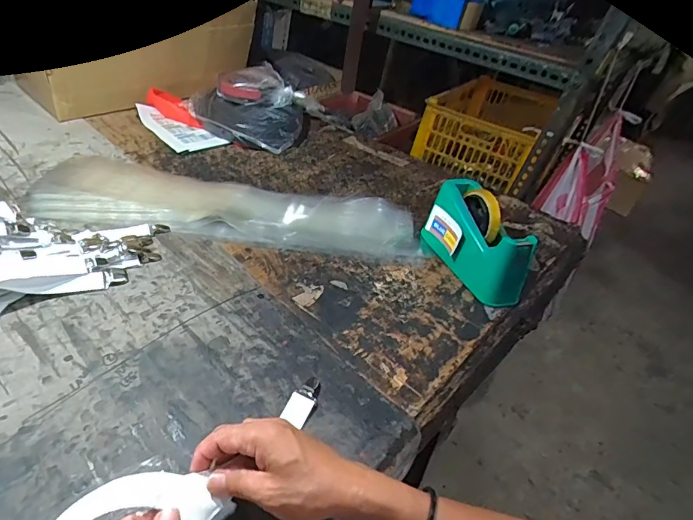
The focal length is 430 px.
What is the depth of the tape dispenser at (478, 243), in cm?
67.0
